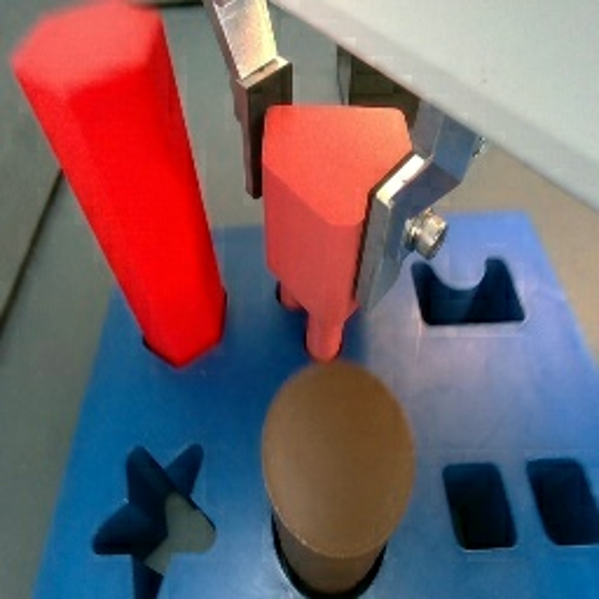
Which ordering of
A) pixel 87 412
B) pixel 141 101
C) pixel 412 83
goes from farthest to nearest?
pixel 87 412 → pixel 141 101 → pixel 412 83

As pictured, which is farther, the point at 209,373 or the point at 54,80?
the point at 209,373

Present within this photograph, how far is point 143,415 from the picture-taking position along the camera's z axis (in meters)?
0.160

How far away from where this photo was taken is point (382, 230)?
0.110 m

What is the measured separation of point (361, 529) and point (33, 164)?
324 mm

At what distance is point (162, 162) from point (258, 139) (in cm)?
4.5

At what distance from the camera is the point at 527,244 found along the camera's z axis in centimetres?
19.6

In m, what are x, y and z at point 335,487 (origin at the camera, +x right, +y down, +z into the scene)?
(0.011, 0.035, 0.091)

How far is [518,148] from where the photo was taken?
0.211 ft

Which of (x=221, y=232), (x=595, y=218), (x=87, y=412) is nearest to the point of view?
(x=87, y=412)

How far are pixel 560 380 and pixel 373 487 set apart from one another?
0.390 ft

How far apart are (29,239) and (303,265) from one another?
0.241 metres

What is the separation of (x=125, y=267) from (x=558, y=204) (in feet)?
1.011

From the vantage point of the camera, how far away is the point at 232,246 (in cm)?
20.3

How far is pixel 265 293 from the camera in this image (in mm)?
188

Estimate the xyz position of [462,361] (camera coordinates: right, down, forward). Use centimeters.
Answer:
(7.7, 2.0, 16.5)

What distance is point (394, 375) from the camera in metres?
0.163

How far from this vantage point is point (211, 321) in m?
0.167

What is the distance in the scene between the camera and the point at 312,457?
9.4 cm

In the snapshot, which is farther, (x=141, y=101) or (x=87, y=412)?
(x=87, y=412)

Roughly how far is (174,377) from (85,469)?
4.4 centimetres

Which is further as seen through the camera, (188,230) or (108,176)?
(188,230)

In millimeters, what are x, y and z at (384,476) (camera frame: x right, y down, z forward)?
(23, 33, 92)
